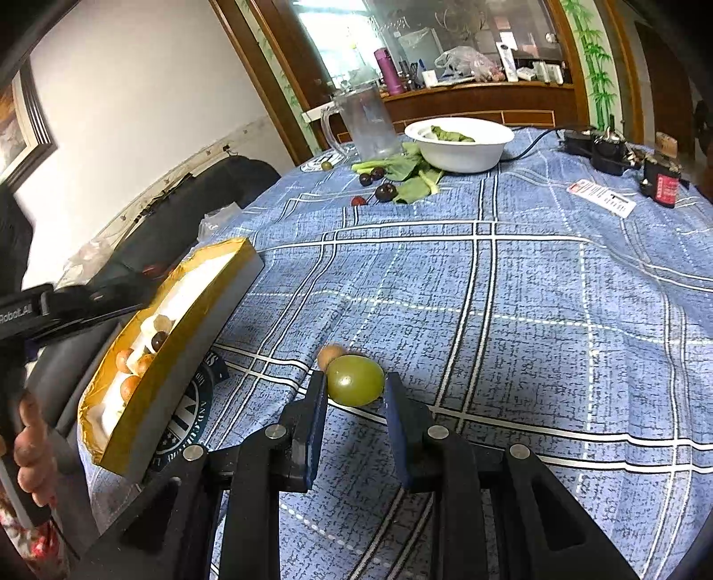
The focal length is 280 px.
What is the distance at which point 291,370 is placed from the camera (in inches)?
7.36

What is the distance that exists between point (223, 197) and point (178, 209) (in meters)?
0.226

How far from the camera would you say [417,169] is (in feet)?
1.123

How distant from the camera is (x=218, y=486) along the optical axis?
60 millimetres

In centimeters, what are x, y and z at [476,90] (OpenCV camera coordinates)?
(43.5, -76.0, 65.8)

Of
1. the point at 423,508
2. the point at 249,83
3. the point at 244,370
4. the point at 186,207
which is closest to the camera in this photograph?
the point at 423,508

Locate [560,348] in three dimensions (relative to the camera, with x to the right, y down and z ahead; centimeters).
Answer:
(12.2, 2.4, 12.5)

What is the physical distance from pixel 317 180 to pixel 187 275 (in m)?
0.296

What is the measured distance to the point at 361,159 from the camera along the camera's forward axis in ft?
1.460

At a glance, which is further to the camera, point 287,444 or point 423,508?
point 423,508

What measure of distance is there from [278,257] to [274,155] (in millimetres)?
1556

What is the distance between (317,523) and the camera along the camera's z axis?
0.358ft

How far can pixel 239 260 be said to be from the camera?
0.281 meters

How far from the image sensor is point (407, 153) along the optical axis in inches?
15.47

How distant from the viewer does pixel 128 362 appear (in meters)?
0.243

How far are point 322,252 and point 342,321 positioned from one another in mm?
108

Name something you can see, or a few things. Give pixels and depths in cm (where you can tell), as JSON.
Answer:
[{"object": "white bowl", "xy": [459, 151], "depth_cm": 27.0}, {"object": "green grape", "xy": [356, 380], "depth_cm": 11.4}, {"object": "card", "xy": [601, 198]}, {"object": "small brown fruit", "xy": [329, 354]}, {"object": "clear jug", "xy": [363, 120]}]

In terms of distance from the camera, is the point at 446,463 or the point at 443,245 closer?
the point at 446,463
